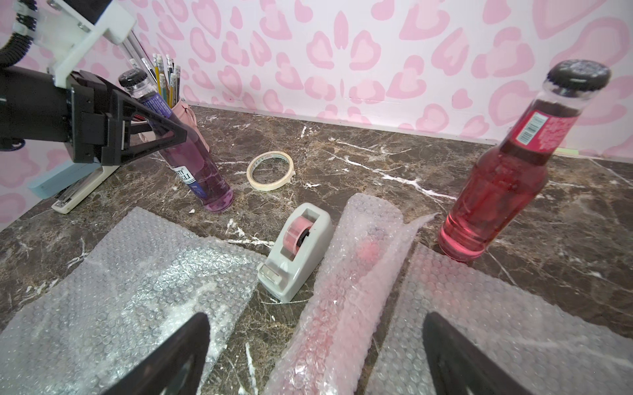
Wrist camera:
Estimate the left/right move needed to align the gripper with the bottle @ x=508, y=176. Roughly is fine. 16cm right or so.
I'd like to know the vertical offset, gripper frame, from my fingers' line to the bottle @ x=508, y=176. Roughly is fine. It's 2cm up.
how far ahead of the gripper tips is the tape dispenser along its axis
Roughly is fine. Looks like 17cm.
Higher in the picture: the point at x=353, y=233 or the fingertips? The point at x=353, y=233 is higher in the picture.
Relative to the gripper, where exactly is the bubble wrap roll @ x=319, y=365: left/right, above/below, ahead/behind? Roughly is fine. 0cm right, 12cm down and 5cm forward.
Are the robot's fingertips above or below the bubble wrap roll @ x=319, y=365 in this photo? The robot's fingertips appear above the bubble wrap roll @ x=319, y=365 in the photo.
